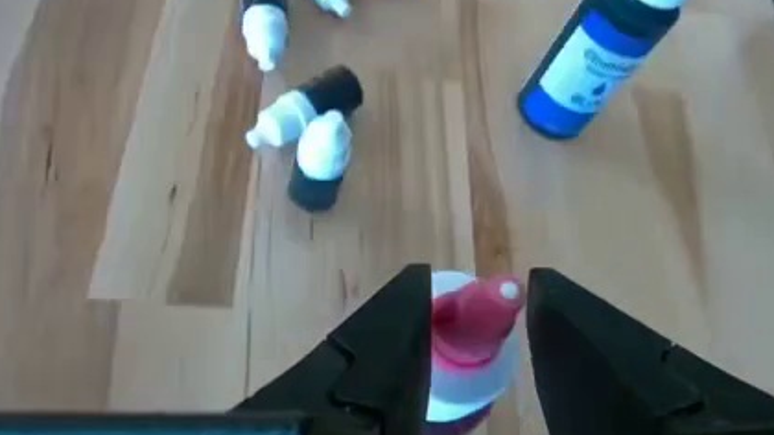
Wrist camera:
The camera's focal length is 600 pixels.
### How far is the larger red-capped bottle @ (469, 340) from the fingertips, broken down into sideways, up-down and forward-back, in centimetres?
left 0.4, down 0.9, back 0.1

